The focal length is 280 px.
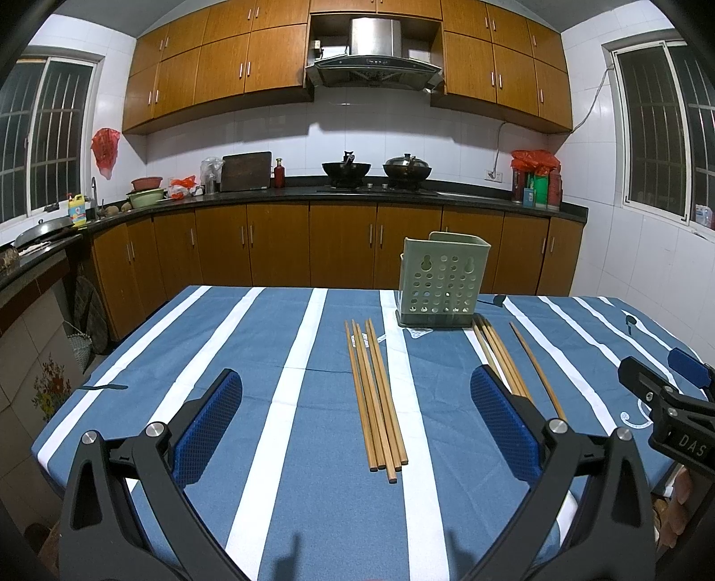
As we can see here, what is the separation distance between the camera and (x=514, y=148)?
185.0 cm

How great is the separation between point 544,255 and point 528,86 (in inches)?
51.33

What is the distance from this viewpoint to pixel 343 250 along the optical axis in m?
1.621

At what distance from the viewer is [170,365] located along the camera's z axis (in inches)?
12.19

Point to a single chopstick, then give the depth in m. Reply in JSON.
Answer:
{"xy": [538, 369], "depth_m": 0.326}

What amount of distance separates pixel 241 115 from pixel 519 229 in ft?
7.419

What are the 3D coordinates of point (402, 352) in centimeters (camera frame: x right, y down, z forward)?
(6.5, 8.9, 38.2)

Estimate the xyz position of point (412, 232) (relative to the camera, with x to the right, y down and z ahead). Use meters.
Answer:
(0.329, -0.340, 1.577)

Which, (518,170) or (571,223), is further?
(518,170)

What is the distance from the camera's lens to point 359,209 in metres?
1.527

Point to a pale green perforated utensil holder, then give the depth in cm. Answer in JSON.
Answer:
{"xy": [440, 286], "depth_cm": 42.1}

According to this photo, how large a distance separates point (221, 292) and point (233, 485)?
43.7 cm

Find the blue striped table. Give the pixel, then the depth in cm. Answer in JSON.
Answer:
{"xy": [178, 366], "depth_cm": 31.0}

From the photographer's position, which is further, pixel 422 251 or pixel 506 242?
pixel 506 242

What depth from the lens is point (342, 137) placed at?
1.876 meters

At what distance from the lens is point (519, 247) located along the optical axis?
1.596 m

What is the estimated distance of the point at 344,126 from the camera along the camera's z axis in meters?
1.842

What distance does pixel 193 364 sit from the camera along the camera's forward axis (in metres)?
0.321

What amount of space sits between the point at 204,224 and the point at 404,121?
5.343 feet

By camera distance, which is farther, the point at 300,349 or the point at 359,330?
the point at 359,330
